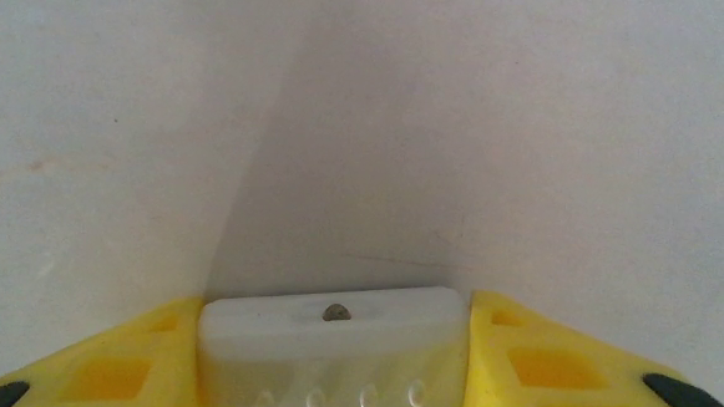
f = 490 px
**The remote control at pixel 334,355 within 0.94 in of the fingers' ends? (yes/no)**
yes

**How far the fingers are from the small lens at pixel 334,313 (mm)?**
9 mm

